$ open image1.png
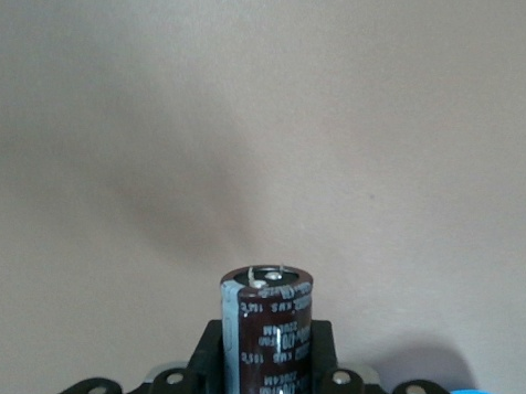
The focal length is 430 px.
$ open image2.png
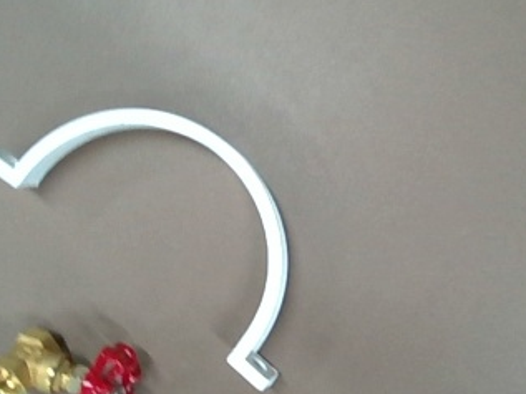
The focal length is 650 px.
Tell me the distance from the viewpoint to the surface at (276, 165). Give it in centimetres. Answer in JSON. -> {"result_cm": 36.3}
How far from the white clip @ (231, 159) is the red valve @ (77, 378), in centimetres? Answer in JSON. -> {"result_cm": 14.4}
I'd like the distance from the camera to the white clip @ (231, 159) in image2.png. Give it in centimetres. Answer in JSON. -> {"result_cm": 34.9}
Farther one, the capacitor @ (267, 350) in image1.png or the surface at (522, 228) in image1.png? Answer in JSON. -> {"result": "surface at (522, 228) in image1.png"}
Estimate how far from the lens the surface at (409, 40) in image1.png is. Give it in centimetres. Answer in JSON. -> {"result_cm": 20.9}
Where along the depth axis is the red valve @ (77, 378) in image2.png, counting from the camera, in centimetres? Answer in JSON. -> {"result_cm": 34.9}
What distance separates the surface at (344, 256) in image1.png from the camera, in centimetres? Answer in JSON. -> {"result_cm": 22.5}
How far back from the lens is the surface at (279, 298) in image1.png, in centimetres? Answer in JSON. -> {"result_cm": 12.7}
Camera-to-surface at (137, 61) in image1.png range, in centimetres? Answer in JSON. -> {"result_cm": 20.4}
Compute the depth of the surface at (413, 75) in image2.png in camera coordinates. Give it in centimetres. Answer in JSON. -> {"result_cm": 35.4}
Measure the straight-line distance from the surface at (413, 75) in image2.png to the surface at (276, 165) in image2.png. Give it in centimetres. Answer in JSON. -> {"result_cm": 9.1}
